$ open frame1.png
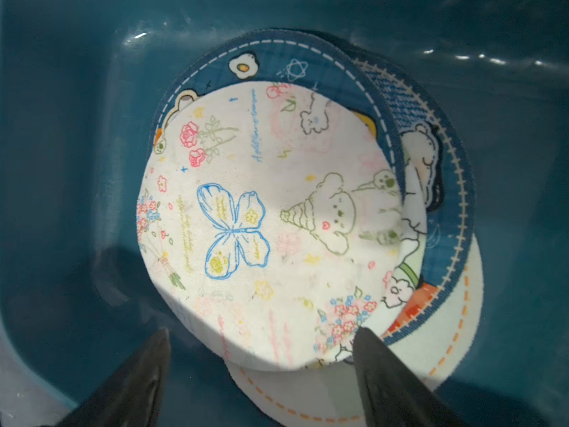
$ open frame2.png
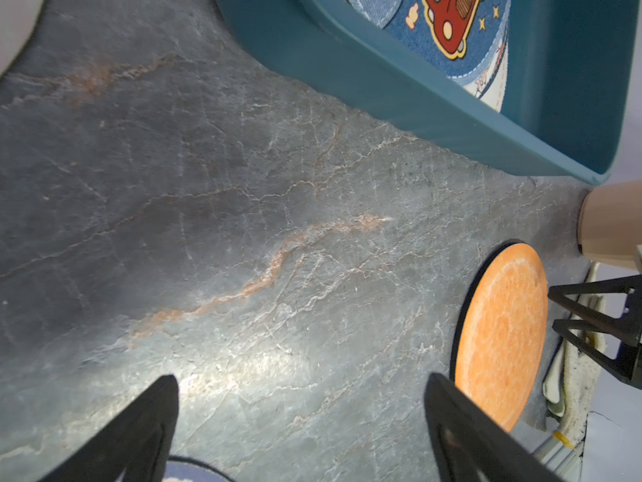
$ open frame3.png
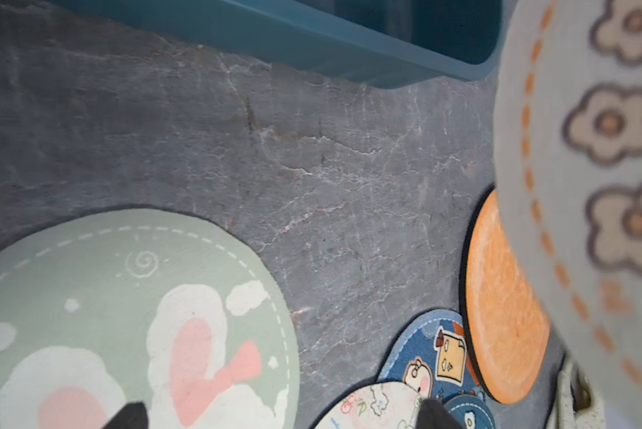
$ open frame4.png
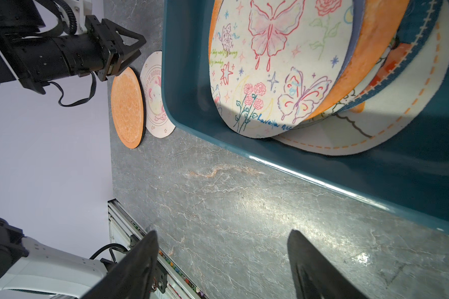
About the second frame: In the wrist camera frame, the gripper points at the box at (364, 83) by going up.
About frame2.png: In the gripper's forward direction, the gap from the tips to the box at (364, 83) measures 7.7 cm.
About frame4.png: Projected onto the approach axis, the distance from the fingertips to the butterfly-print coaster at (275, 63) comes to 14.2 cm.
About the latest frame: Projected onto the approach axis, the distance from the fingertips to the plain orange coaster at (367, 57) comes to 9.8 cm.
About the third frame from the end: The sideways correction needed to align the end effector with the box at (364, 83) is 3.3 cm to the right.
